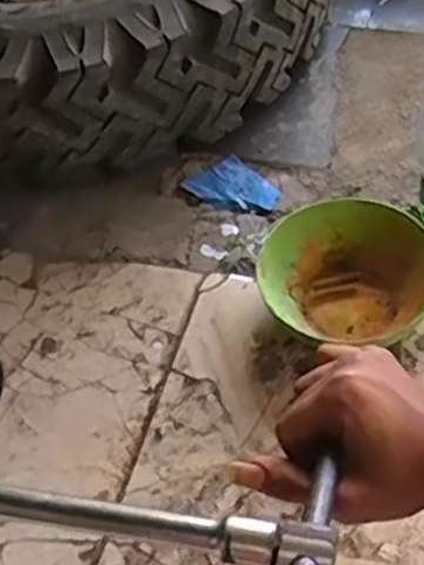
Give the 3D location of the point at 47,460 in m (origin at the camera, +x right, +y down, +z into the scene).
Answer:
(-0.164, 0.178, 0.838)

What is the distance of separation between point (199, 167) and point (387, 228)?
0.935ft

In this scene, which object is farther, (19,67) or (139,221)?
(139,221)

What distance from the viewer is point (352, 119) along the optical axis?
3.534 ft

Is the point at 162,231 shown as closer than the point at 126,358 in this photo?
No

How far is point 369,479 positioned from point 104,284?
59.0 cm

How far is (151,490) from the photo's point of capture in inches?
31.81

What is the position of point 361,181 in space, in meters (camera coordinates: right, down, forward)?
(0.191, -0.129, 1.010)

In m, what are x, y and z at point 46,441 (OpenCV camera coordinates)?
(-0.168, 0.161, 0.851)

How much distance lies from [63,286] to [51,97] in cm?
22.2

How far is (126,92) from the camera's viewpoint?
919mm

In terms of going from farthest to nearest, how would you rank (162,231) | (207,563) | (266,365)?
(162,231) → (266,365) → (207,563)

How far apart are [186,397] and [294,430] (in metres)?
0.424

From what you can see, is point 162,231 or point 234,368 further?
point 162,231

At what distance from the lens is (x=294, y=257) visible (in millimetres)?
910

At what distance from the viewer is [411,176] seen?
986 millimetres

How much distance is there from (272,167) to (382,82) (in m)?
0.220

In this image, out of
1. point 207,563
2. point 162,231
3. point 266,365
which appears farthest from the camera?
point 162,231

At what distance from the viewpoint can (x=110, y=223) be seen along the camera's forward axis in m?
1.011

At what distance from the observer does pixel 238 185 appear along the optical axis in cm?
102.6

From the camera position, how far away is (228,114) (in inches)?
40.12

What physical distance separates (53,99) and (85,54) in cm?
6.3

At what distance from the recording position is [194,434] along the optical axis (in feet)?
2.724
